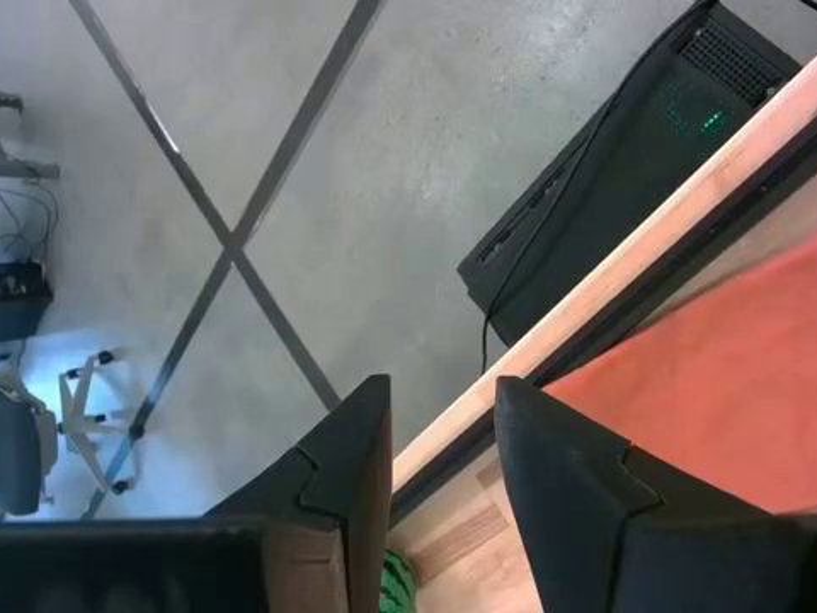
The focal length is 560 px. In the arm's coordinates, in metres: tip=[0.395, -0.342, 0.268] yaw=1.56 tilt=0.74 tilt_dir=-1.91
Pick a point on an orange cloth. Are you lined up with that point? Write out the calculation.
Orange cloth: pixel (778, 389)
Spot straight below the gripper: (733, 291)
Gap right in the picture ≈ 0.025 m
Gap up in the picture ≈ -0.051 m
Picture right, in the arm's axes = (cos(yaw), sin(yaw)) = (cos(1.56), sin(1.56)) = (0.011, 1.000)
Picture up, in the arm's axes = (-sin(yaw), cos(yaw)) = (-1.000, 0.011)
Move = gap right * picture right + gap up * picture up = 0.025 * (0.011, 1.000) + (-0.051) * (-1.000, 0.011) = (0.051, 0.024) m
Target = tip + move = (0.395, -0.342) + (0.051, 0.024) = (0.446, -0.318) m
Length of the move = sqrt(0.051^2 + 0.024^2) = 0.056 m
Lined up (within 0.02 m)? 0.056 >= 0.02, so no
